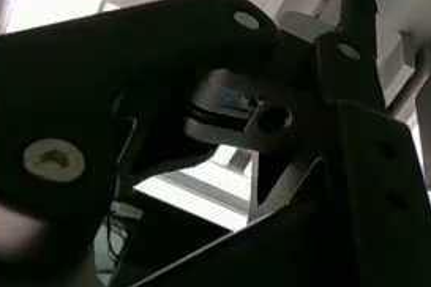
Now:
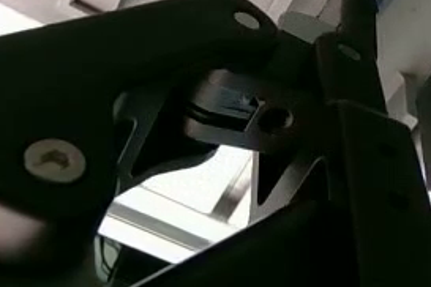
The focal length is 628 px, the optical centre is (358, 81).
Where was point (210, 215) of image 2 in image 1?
[227, 167]
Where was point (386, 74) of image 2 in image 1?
[385, 33]
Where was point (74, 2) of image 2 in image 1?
out of view
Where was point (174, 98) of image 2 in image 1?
on the gripper
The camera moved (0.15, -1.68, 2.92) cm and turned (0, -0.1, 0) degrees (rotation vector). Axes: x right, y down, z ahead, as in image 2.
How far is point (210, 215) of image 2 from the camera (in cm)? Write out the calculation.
Same point in image 1: (227, 167)
Lens distortion: small
Corrected for the turn = (227, 167) rotated by (0, 0.1, 0) degrees = (228, 167)
Parallax in y = 167 - 215 = -48 px
Pixels from centre = 167 - 81 = 86 px
Depth = (focal length × move down - pixels from centre × move ahead) / parallax = (628 × (-1.68) - 86 × 2.92) / (-48) = (-1055.04 - 251.12) / (-48) = -1306.16 / (-48) = 27.2 cm
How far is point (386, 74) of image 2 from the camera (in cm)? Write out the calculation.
Same point in image 1: (385, 33)
Lens distortion: small
Corrected for the turn = (385, 33) rotated by (0, 0.1, 0) degrees = (386, 33)
Parallax in y = 33 - 74 = -41 px
Pixels from centre = 33 - 81 = -48 px
Depth = (focal length × move down - pixels from centre × move ahead) / parallax = (628 × (-1.68) - (-48) × 2.92) / (-41) = (-1055.04 - (-140.16)) / (-41) = -914.88 / (-41) = 22.3 cm
